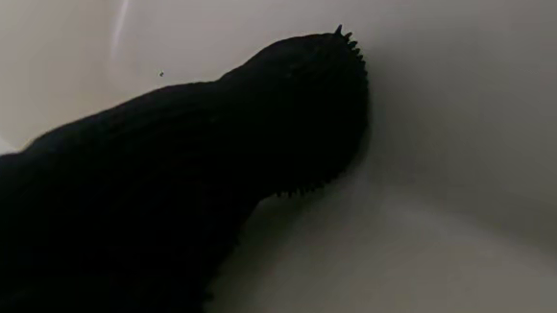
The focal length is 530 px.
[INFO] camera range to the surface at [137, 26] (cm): 15.5
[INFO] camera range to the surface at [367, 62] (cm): 10.6
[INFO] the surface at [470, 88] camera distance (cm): 9.4
